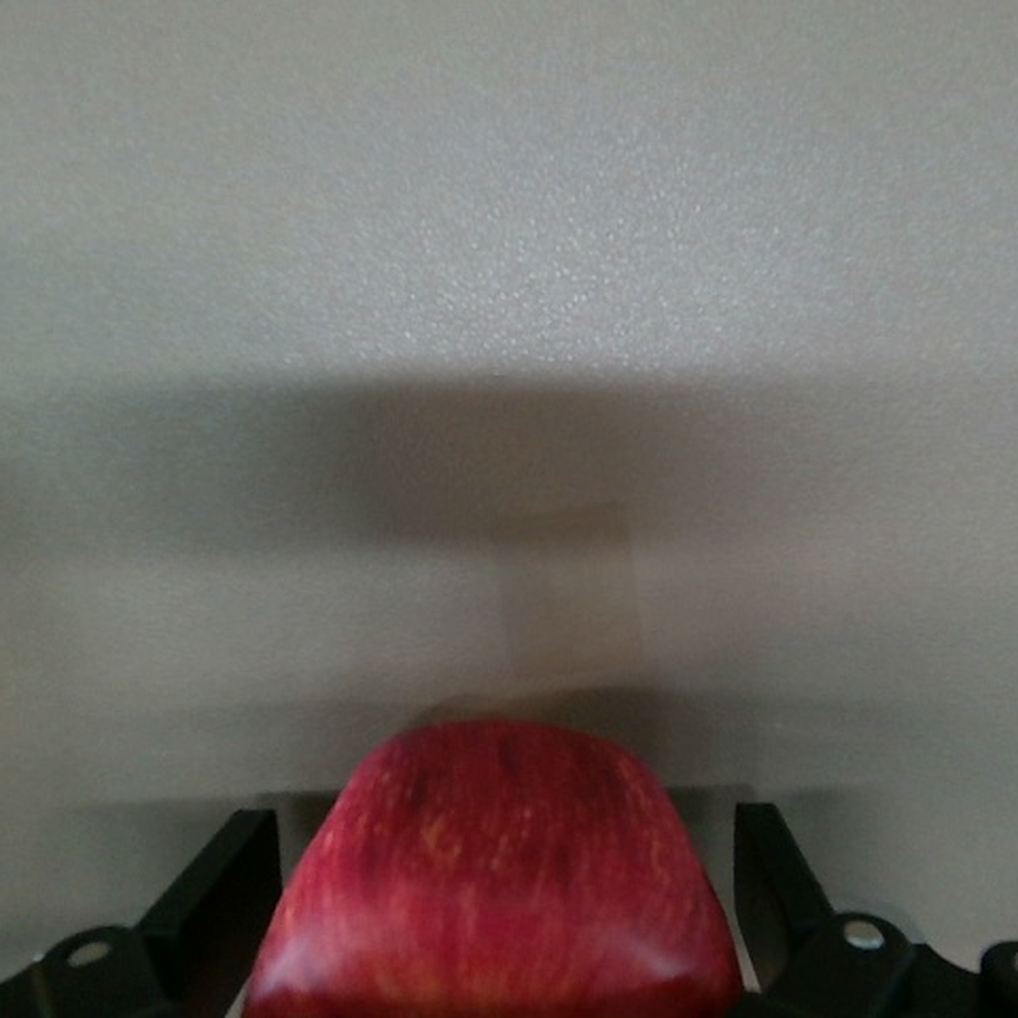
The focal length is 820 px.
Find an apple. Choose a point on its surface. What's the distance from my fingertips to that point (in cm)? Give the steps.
Where the fingertips would meet: pixel (510, 829), depth ≈ 16.4 cm
Apple: pixel (497, 868), depth ≈ 10.3 cm
Ahead = object depth − fingertip depth = 10.3 − 16.4 = -6.1 cm
Right of the fingertips ≈ 0.2 cm
Down from the fingertips ≈ -1.8 cm
Total distance = √(ahead² + right² + down²) = √((-6.1)² + 0.2² + (-1.8)²) = 6.4 cm
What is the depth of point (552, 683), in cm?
14.6
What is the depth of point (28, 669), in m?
0.14
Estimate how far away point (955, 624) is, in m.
0.14
